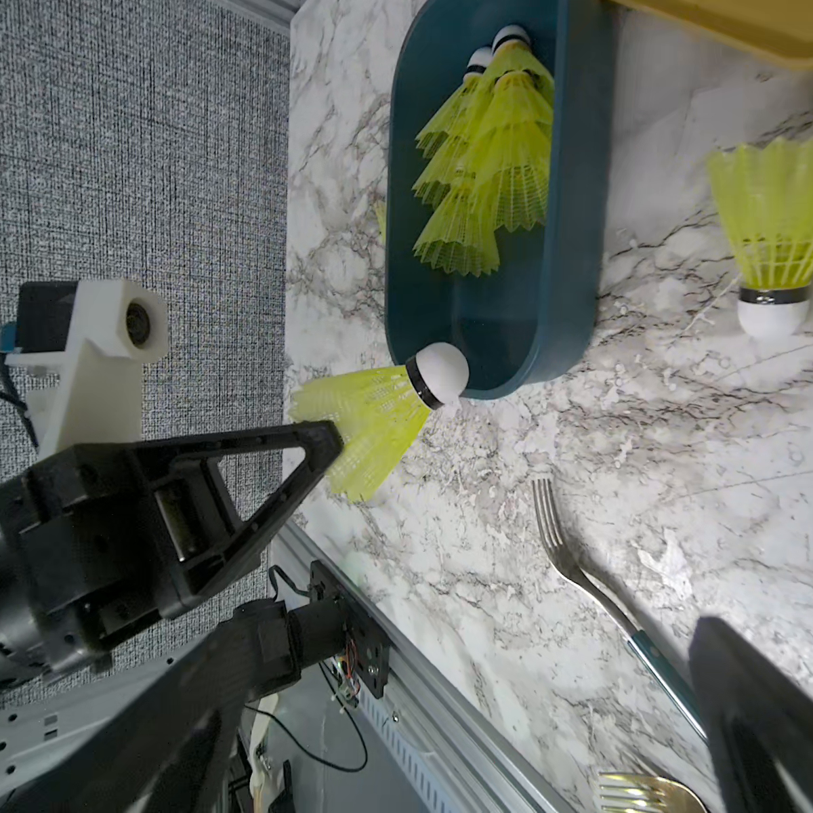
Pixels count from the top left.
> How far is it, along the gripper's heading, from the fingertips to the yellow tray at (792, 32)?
Roughly 18.7 cm.
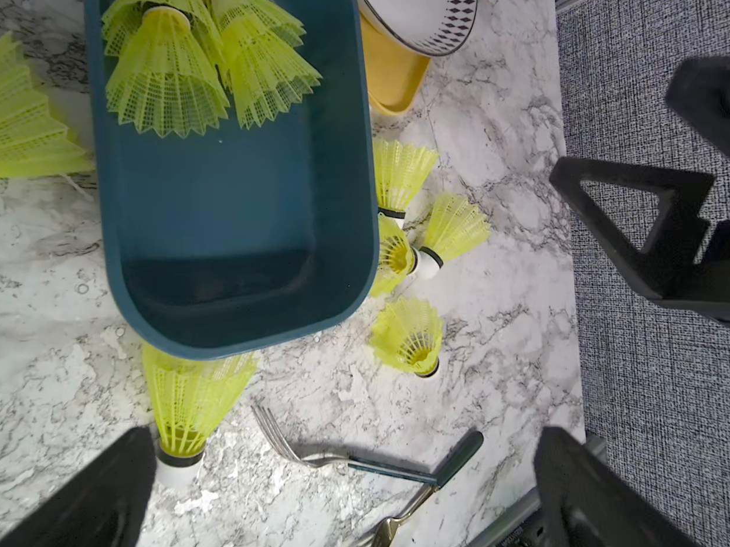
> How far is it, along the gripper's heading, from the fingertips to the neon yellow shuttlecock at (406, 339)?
Roughly 19.7 cm.
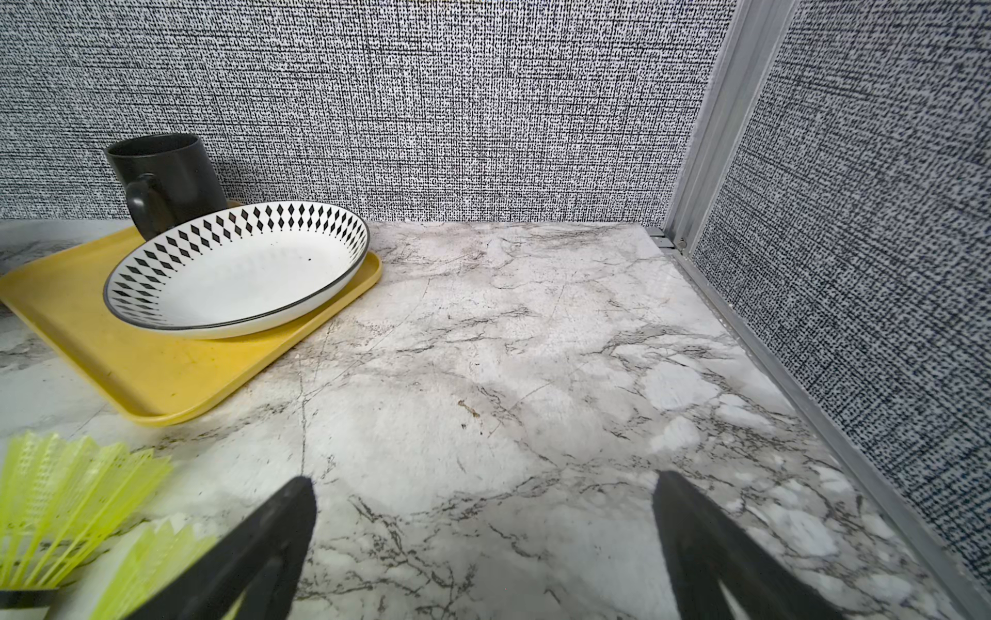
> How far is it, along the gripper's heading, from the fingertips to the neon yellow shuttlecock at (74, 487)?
Roughly 4.2 cm.
